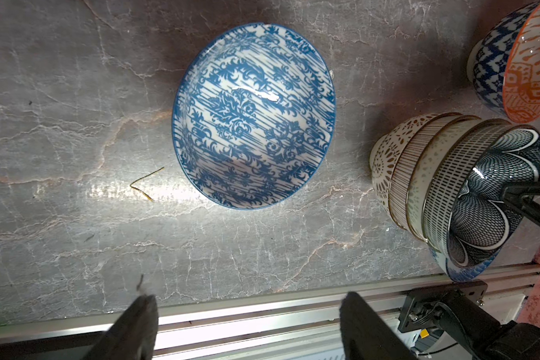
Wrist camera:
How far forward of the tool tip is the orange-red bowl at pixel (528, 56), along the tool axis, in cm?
About 26.2 cm.

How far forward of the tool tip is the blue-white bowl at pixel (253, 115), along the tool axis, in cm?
About 15.3 cm.

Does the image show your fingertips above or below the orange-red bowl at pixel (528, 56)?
Below.

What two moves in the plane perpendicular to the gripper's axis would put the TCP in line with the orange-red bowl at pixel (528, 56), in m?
Right: 0.327 m, then up: 0.045 m.

